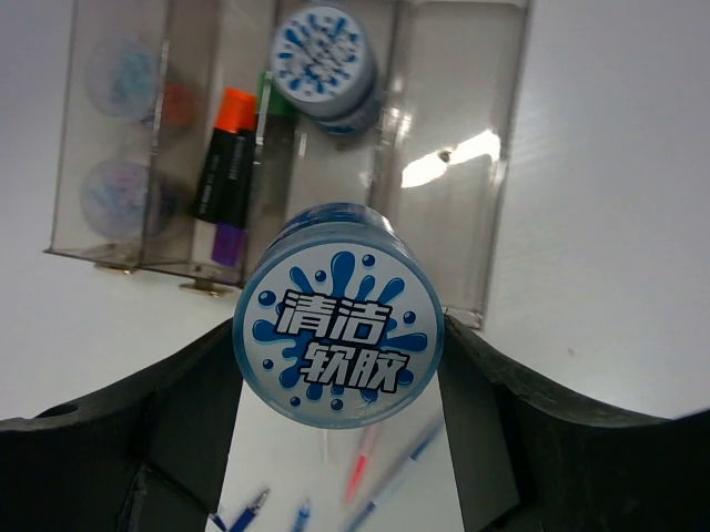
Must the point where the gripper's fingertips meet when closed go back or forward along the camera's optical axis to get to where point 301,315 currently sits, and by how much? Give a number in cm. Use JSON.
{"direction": "back", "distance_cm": 2.3}

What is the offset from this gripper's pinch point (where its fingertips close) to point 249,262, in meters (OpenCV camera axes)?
(-0.079, -0.025, 0.194)

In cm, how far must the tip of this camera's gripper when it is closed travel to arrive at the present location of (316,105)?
16.5

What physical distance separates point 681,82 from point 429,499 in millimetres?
341

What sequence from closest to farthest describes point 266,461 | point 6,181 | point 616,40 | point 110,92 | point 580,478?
point 580,478, point 616,40, point 110,92, point 266,461, point 6,181

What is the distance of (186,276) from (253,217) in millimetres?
66

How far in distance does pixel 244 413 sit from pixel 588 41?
0.376m

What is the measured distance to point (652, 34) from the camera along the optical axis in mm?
286

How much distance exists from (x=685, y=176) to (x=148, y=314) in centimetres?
41.7

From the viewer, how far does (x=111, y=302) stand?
380 mm

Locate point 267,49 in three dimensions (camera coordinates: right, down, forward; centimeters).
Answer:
(-6.9, -17.0, 33.7)

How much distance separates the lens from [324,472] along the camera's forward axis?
34.8 centimetres

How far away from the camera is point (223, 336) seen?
0.122 m

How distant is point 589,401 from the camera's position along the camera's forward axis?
7.9cm

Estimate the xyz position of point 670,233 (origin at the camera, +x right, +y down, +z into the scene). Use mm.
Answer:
(210, -24, 290)

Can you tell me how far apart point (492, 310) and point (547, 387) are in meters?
0.238

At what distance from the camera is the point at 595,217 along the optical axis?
299 mm

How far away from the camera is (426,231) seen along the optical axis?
0.322 metres

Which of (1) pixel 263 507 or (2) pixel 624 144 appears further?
(1) pixel 263 507

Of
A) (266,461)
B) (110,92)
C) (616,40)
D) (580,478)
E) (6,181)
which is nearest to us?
(580,478)

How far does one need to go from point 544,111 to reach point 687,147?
0.094 meters

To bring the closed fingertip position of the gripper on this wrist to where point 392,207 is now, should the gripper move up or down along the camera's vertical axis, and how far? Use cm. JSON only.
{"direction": "up", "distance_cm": 6.5}

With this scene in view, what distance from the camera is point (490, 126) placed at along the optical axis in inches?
12.18

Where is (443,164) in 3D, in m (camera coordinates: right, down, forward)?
(0.062, -0.076, 0.317)

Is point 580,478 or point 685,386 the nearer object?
point 580,478

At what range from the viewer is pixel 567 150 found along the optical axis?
0.300 metres

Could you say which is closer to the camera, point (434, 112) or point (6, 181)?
point (434, 112)
